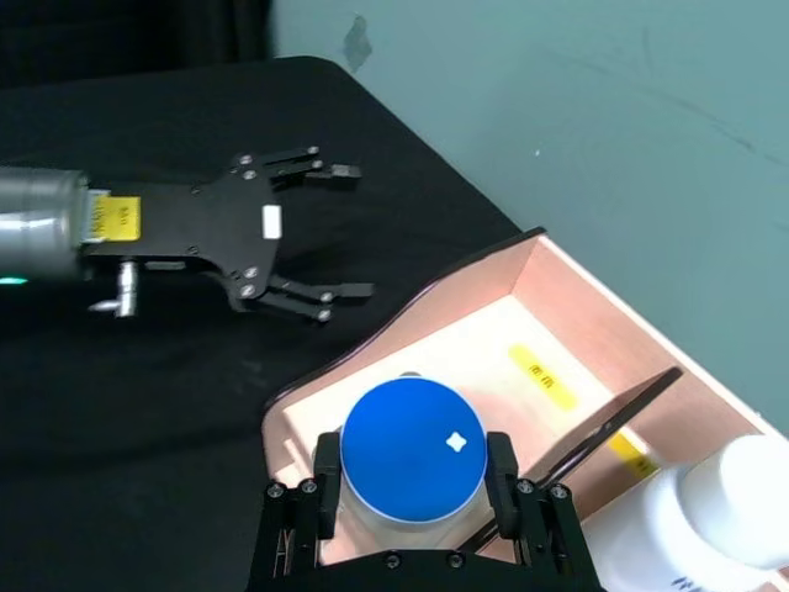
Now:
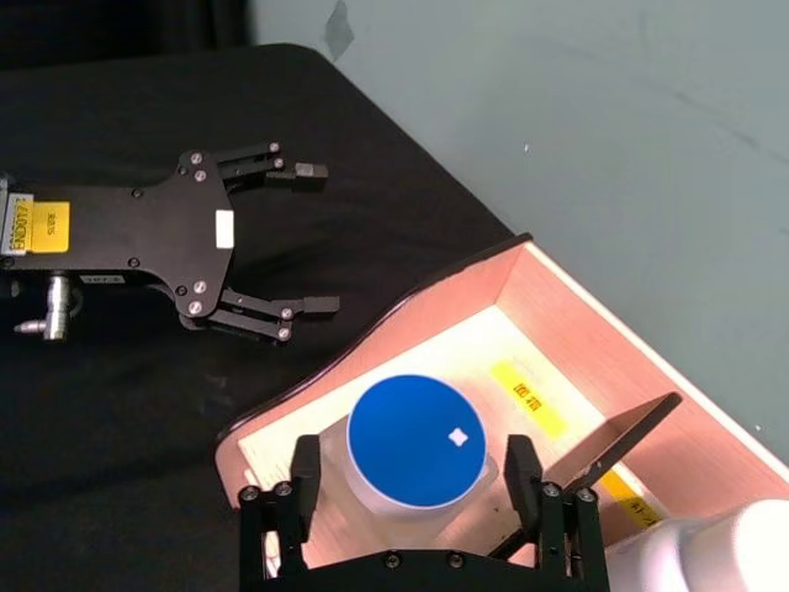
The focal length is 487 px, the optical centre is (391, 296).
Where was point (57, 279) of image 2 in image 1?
[127, 264]
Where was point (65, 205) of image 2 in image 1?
[136, 199]
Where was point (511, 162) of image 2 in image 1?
[523, 166]
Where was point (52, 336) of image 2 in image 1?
[124, 313]
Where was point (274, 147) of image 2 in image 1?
[313, 150]
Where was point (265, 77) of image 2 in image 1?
[288, 87]
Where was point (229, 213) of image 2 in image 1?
[276, 208]
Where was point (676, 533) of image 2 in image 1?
[673, 474]
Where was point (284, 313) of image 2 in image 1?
[324, 297]
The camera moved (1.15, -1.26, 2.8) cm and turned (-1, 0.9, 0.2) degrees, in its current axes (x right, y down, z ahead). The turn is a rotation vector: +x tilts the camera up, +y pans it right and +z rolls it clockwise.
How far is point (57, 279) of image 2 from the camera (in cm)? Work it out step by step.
Same point in image 1: (127, 264)
Lens distortion: small
With the camera's turn undone = (127, 264) rotated by (1, -0.9, -0.2) degrees = (117, 256)
Shift in x = 117 - 57 = 60 px
Pixels from centre = 117 - 391 = -274 px
Depth = (focal length × move right - pixels from centre × move ahead) / shift = (487 × 1.15 - (-274) × 2.8) / 60 = (560.05 - (-767.2)) / 60 = 1327.25 / 60 = 22.1 cm
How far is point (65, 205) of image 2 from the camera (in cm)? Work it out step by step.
Same point in image 1: (136, 199)
Lens distortion: small
With the camera's turn undone = (136, 199) rotated by (1, -0.9, -0.2) degrees = (125, 190)
Shift in x = 125 - 65 = 60 px
Pixels from centre = 125 - 391 = -266 px
Depth = (focal length × move right - pixels from centre × move ahead) / shift = (487 × 1.15 - (-266) × 2.8) / 60 = (560.05 - (-744.8)) / 60 = 1304.85 / 60 = 21.7 cm
